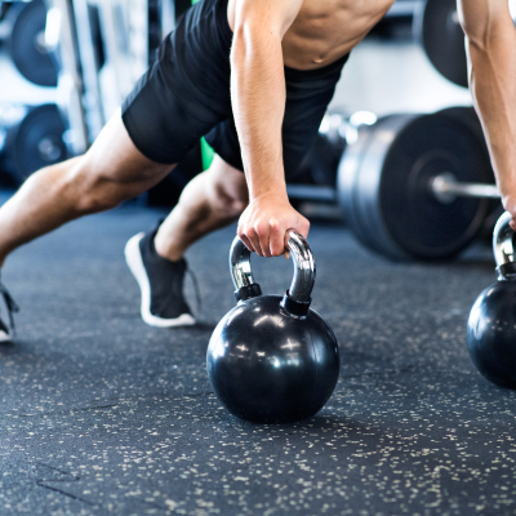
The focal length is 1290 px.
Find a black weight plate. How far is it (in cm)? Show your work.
Position in the image: (412, 191)
Endpoints: (409, 258), (431, 115)
Size in the image = sqrt((431 - 409)^2 + (258 - 115)^2) = 145 px
Physical size ≈ 43.3 cm
Distance from the camera = focal length * physical size / size in the image = 1290 * 43.3 / 145 = 385.2 cm
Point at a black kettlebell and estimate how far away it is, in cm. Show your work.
Position in the image: (274, 346)
Endpoints: (271, 421), (289, 230)
Size in the image = sqrt((289 - 271)^2 + (421 - 230)^2) = 192 px
Physical size ≈ 31.8 cm
Distance from the camera = focal length * physical size / size in the image = 1290 * 31.8 / 192 = 213.7 cm
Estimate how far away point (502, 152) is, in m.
2.39
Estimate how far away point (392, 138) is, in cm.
380.8
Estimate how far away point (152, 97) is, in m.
2.49
